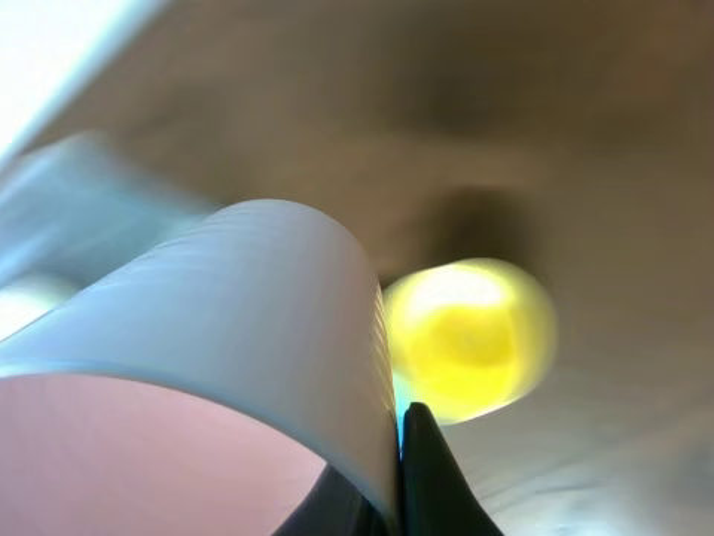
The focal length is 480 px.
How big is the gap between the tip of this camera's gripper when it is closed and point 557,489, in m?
0.24

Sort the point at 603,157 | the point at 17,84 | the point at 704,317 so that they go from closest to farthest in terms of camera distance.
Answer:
1. the point at 704,317
2. the point at 603,157
3. the point at 17,84

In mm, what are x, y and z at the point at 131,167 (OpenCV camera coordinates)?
(-202, -91, 447)

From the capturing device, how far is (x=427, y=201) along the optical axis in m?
0.33

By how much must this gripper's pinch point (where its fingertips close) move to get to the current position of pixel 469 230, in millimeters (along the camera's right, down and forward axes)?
(69, -60, 220)

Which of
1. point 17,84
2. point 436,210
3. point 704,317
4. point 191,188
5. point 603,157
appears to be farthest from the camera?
point 17,84

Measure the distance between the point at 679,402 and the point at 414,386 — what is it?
15.3cm

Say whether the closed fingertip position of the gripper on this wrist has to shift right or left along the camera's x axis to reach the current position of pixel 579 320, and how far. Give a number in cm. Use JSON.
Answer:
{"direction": "right", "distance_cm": 12.9}

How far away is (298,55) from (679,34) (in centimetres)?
26.1

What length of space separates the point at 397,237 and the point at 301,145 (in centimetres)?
10.8

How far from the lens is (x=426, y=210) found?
328 mm

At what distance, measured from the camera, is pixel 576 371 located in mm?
283

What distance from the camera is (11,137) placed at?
20.34 inches

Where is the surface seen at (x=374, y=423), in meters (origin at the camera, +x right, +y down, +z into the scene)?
(0.003, 0.026, 0.081)

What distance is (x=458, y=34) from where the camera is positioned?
325mm

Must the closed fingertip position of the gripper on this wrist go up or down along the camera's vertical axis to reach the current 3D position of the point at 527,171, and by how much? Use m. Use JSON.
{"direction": "up", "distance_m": 0.096}

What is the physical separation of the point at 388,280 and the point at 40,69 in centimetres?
40.2

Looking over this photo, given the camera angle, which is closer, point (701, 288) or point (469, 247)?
point (701, 288)

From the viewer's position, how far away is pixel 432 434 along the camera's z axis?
77 mm

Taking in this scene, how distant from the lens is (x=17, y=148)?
51.9 centimetres

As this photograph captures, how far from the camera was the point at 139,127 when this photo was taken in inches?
17.57

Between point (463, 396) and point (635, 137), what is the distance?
185 mm

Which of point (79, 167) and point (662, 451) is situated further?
point (79, 167)

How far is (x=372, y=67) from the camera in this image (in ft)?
1.15

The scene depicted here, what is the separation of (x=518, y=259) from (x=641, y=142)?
100mm

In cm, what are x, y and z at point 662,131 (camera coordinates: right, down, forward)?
(17.9, -8.0, 26.9)

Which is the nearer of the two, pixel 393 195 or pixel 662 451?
pixel 662 451
